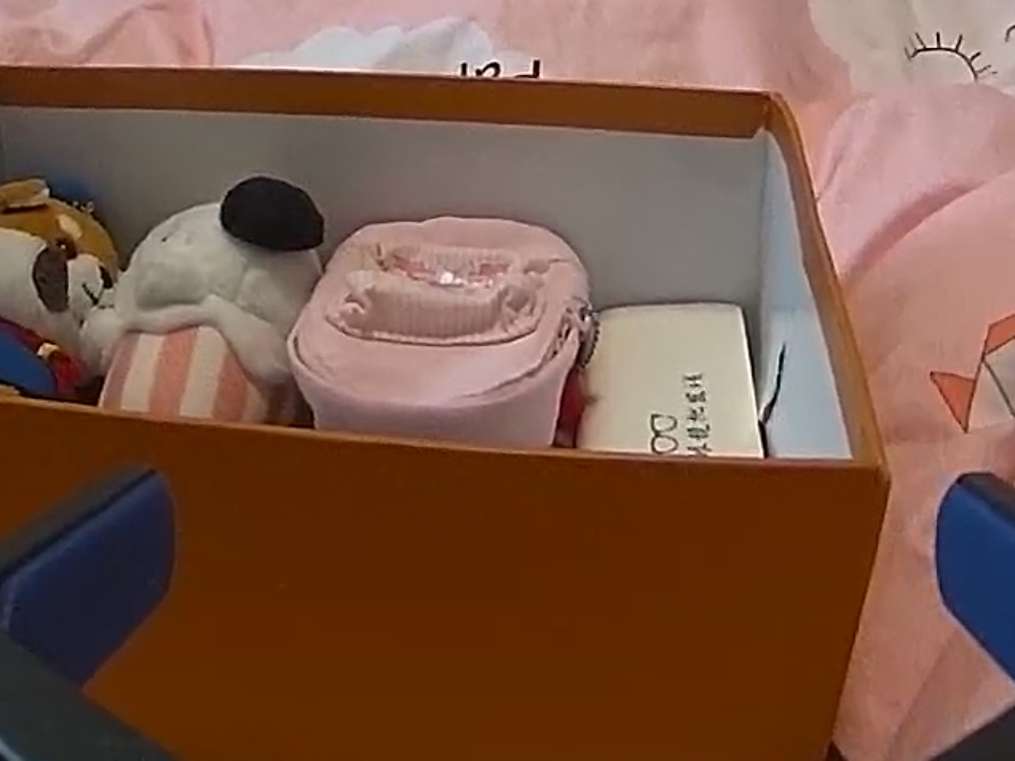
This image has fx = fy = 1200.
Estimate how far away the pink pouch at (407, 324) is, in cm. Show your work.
Physical size ~ 8.6 cm
Opposite edges: (301, 314), (584, 341)
Apparent size = sqrt((584 - 301)**2 + (341 - 314)**2) = 284 px
Depth = focal length * physical size / apparent size = 1200 * 8.6 / 284 = 36.3 cm
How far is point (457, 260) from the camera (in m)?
0.40
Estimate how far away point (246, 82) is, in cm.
40.8
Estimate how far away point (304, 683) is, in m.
0.23
